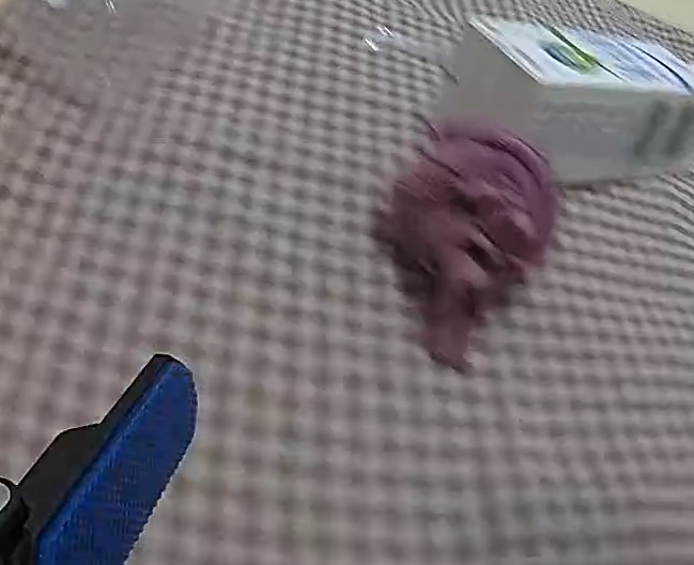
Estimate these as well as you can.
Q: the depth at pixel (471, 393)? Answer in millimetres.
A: 277 millimetres, roughly.
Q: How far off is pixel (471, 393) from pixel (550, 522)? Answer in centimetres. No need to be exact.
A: Around 7 centimetres, point to point.
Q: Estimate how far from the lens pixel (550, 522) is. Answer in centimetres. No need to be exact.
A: Depth: 25 centimetres.
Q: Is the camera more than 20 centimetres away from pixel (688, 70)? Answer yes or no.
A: Yes.
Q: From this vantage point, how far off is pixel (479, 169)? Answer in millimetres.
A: It's 284 millimetres away.
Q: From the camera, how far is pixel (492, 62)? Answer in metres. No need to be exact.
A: Around 0.32 metres.
